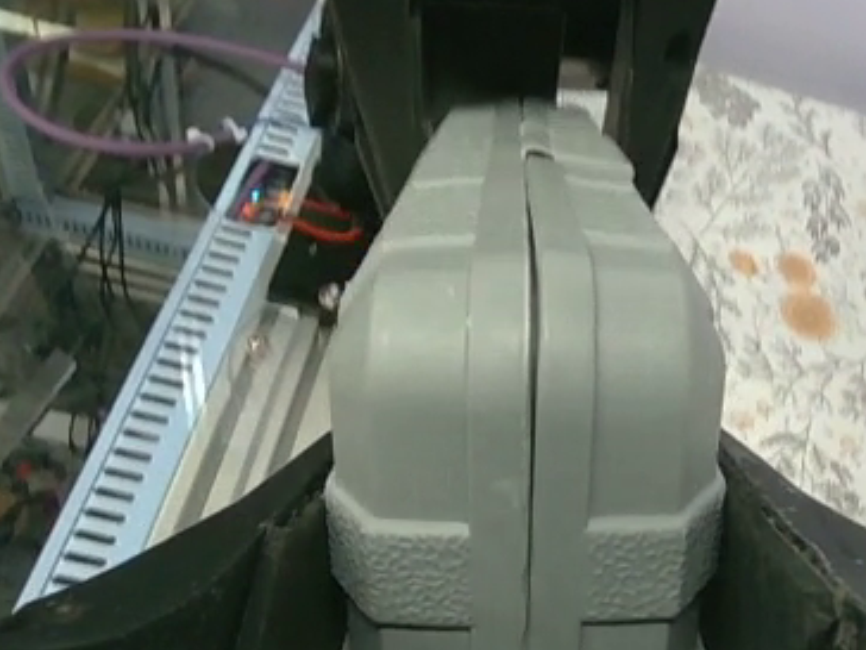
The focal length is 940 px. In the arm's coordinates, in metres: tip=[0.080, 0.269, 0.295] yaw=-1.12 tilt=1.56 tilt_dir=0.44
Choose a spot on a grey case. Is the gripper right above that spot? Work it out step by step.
Grey case: at (529, 370)
Where the gripper would land: (530, 443)
Offset right in the picture ~ -0.010 m
Offset up in the picture ~ -0.020 m (measured in the arm's xy plane; from this camera angle, the point appears above the landing spot)
Picture right, in the arm's axes = (cos(yaw), sin(yaw)) = (cos(-1.12), sin(-1.12)) = (0.436, -0.900)
Picture up, in the arm's axes = (-sin(yaw), cos(yaw)) = (0.900, 0.436)
Move = offset right * picture right + offset up * picture up = -0.010 * (0.436, -0.900) + (-0.020) * (0.900, 0.436) = (-0.022, 0.000) m
Target = tip + move = (0.080, 0.269) + (-0.022, 0.000) = (0.058, 0.269) m
Length of the move = sqrt((-0.022)**2 + 0.000**2) = 0.022 m
Lined up (within 0.02 m)? 0.022 >= 0.02, so no
